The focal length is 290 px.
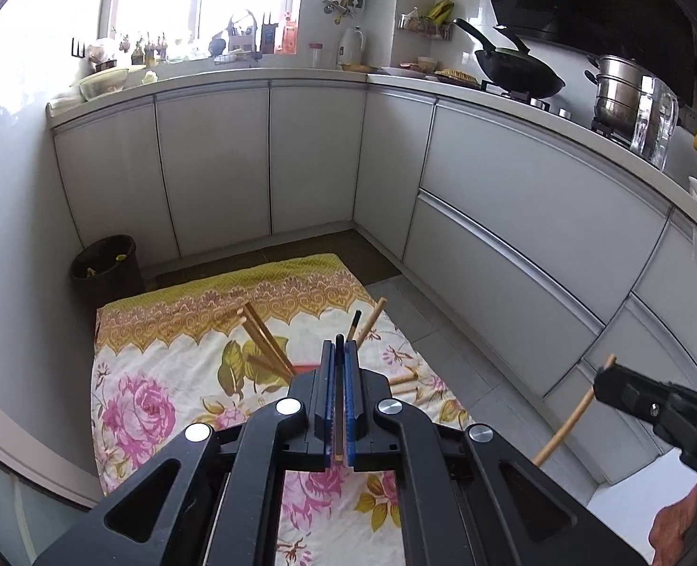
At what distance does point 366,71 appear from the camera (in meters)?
1.166

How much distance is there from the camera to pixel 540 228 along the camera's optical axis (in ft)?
1.956

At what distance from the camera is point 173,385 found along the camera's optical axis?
15.98 inches

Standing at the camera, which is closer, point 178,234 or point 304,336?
point 304,336

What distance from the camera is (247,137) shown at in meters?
0.896

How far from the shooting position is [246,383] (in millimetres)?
443

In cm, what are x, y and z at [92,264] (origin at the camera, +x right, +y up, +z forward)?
(-88.6, 6.1, 71.4)

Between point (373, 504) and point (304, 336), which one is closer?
point (373, 504)

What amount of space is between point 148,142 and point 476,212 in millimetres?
1062

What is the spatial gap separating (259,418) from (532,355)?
0.847 m

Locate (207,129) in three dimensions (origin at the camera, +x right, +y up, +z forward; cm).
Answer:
(-47.4, 52.0, 80.0)

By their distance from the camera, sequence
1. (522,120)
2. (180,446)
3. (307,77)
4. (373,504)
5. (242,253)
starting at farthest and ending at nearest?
(242,253) > (307,77) > (522,120) > (373,504) > (180,446)

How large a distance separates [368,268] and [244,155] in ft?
2.238

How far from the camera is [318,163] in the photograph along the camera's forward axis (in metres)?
1.112

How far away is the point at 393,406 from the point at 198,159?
1.044 meters

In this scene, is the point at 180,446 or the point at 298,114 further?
the point at 298,114

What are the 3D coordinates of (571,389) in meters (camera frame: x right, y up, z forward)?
(0.608, -0.291, 0.578)

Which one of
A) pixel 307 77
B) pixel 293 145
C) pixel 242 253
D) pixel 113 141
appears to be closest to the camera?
pixel 113 141

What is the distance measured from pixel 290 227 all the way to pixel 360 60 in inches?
40.04

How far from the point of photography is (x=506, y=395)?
0.798 m

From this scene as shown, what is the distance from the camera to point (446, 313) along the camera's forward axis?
1.035 metres

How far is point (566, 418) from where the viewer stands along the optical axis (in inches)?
23.43

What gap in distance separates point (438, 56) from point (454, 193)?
3.344 feet
